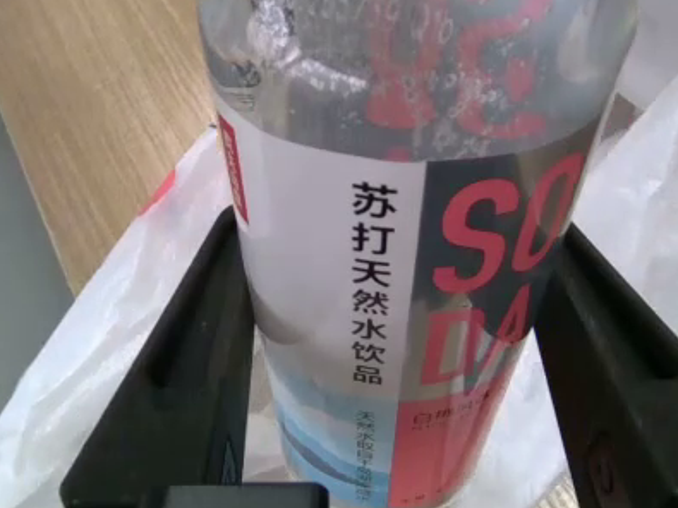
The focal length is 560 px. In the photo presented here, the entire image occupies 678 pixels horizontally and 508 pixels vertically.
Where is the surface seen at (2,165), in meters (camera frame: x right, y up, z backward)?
(-0.741, 0.195, -1.218)

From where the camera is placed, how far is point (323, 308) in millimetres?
91

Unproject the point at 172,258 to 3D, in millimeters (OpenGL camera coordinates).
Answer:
(-61, -1, -206)

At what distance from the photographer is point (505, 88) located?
0.066 m

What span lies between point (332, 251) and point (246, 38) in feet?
0.103

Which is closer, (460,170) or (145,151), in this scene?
(460,170)

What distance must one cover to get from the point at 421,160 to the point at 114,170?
0.923ft

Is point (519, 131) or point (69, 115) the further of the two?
point (69, 115)

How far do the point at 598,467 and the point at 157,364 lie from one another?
0.228 feet

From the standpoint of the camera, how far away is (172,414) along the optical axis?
3.09 inches

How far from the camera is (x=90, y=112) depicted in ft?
1.102

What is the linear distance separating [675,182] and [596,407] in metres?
0.133

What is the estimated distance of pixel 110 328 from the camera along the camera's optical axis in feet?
0.632

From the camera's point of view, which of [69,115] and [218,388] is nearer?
[218,388]

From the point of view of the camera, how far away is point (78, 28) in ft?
1.230

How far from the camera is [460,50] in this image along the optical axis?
0.206 feet

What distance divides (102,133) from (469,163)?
306 millimetres

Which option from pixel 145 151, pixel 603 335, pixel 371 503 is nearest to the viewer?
pixel 603 335

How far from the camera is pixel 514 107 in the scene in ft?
0.221

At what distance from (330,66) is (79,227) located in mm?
268

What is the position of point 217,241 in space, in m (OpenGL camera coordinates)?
(-0.024, 0.003, -0.111)

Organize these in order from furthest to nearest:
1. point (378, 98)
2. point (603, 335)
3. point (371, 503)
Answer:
point (371, 503)
point (603, 335)
point (378, 98)

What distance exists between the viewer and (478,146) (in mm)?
69
